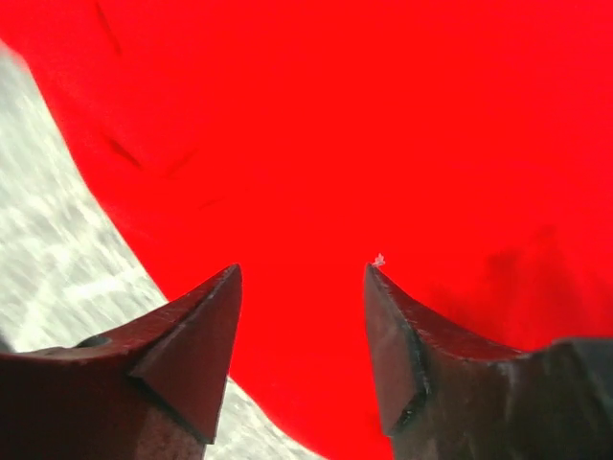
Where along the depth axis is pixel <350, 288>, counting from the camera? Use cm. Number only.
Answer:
23.5
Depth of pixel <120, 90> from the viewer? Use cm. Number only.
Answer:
25.9
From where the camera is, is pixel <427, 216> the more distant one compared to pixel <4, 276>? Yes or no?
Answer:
no
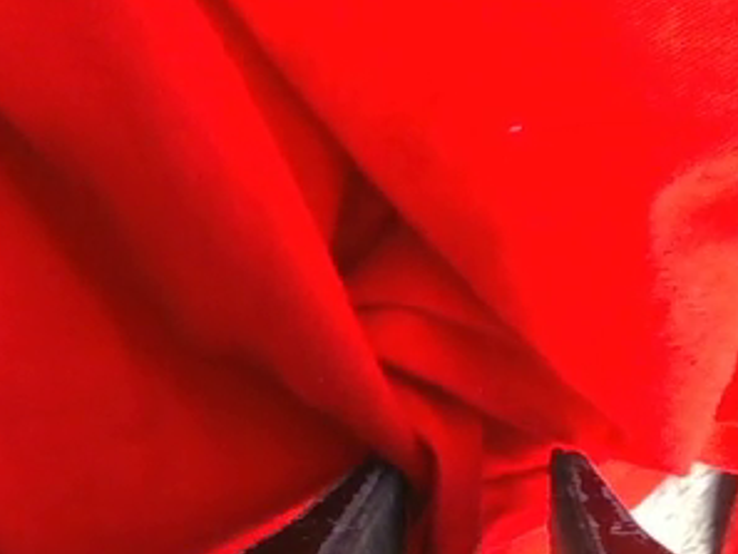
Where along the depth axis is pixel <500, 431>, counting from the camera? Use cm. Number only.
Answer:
15.6
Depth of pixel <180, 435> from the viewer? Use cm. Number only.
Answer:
14.1
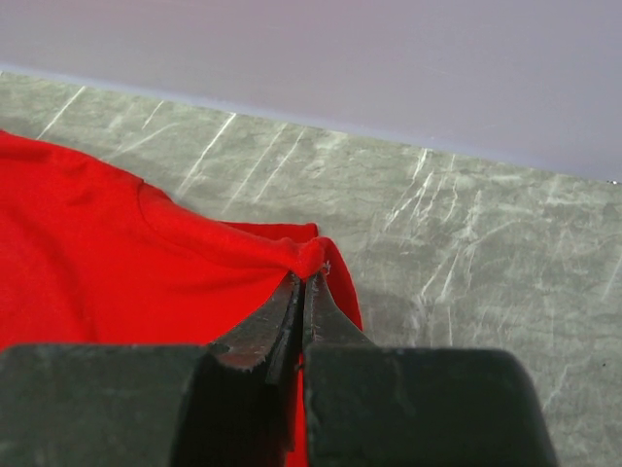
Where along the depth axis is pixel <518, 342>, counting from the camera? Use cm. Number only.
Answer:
25.3
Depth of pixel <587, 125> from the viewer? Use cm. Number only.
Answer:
23.9
